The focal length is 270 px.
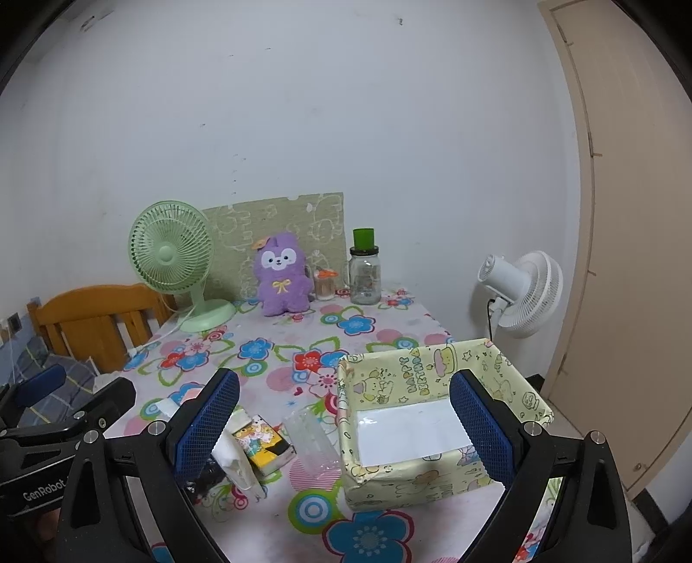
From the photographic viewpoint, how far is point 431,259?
0.814 metres

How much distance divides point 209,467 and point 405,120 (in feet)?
2.921

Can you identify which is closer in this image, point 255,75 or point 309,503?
point 309,503

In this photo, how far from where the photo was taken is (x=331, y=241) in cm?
75.5

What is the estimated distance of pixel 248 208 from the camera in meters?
0.687

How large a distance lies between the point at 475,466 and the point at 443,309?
29.93 inches

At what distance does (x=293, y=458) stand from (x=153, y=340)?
51.3cm

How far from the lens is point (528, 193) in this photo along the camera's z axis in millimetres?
768

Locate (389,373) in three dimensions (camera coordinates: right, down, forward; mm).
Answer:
(55, 92, 307)

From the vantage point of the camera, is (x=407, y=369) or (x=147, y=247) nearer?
(x=407, y=369)

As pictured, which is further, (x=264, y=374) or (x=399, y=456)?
(x=264, y=374)

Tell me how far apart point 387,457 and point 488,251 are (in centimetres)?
80.7

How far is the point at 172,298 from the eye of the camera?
72.6cm

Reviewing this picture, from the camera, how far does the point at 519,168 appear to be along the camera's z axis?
73.1 centimetres

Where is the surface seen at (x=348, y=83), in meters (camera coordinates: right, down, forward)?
(0.013, -0.613, 0.586)

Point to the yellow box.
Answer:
(433, 477)

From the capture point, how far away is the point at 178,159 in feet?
1.946

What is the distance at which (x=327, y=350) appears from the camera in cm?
49.6
